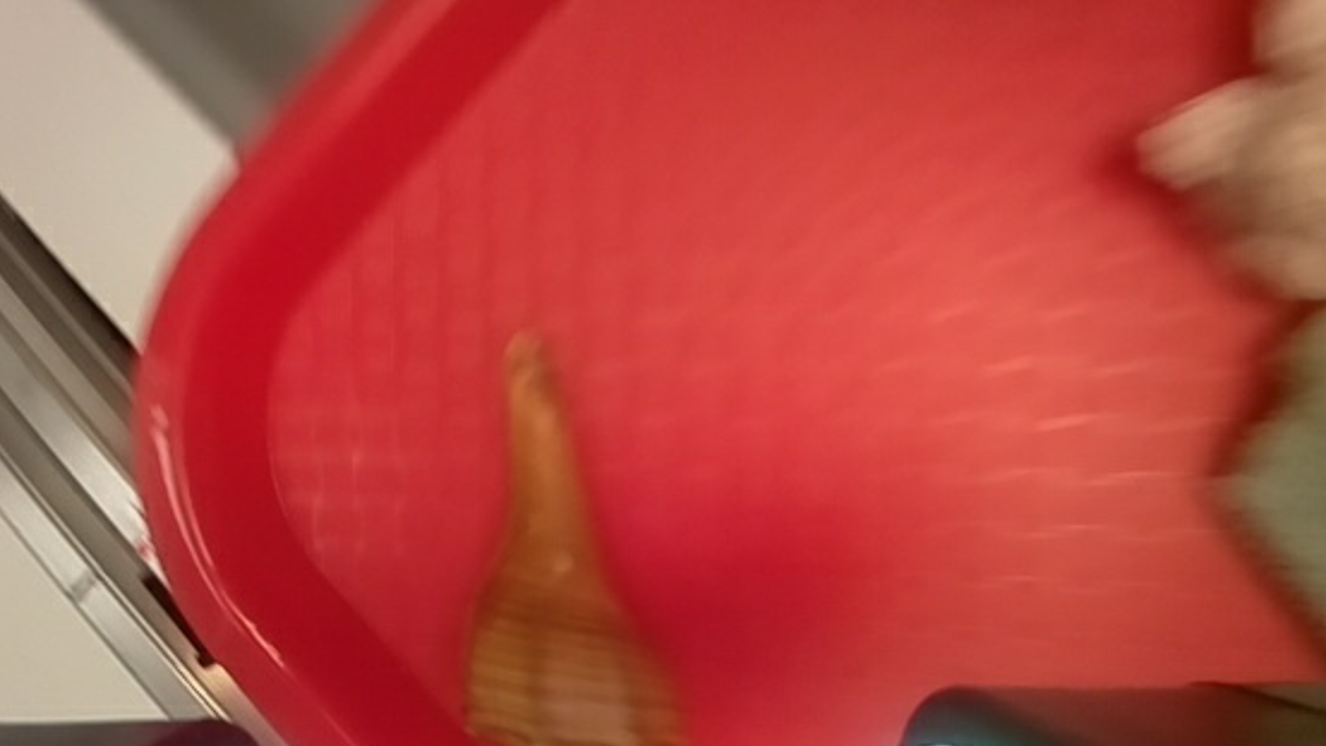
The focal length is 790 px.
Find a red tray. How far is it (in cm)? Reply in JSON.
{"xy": [912, 384], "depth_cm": 11.9}
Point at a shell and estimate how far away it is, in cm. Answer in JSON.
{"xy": [567, 684], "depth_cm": 10.6}
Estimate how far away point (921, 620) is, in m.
0.120
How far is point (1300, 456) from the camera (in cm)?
9.8
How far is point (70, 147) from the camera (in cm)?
15.3
